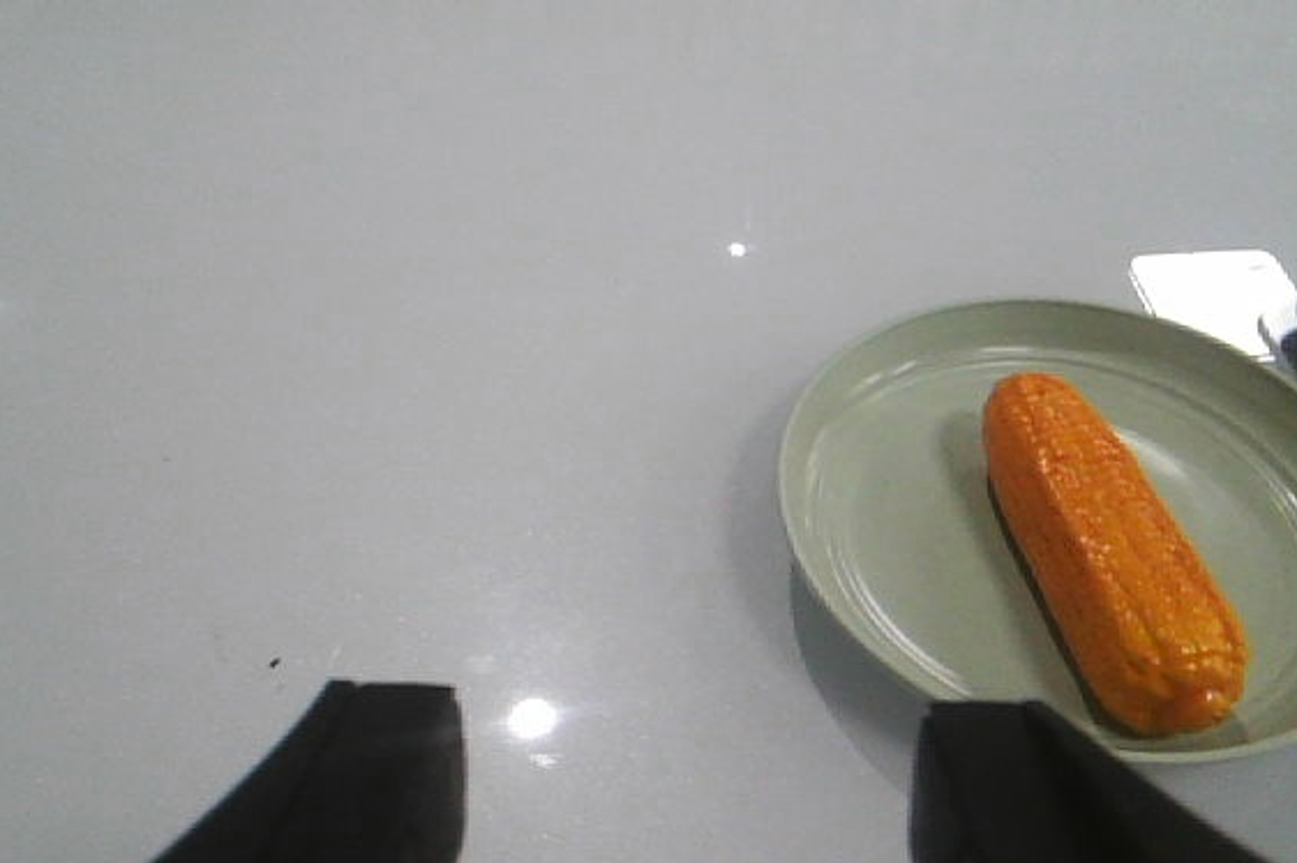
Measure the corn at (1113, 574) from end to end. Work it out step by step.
Actual span ≈ 12.9 cm
Edge pixels: (995, 390), (1211, 726)
Span in pixels = √((1211 - 995)² + (726 - 390)²) = 399 px
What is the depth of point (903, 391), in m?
0.418
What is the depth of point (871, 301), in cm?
47.3
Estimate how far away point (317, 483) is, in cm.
40.4
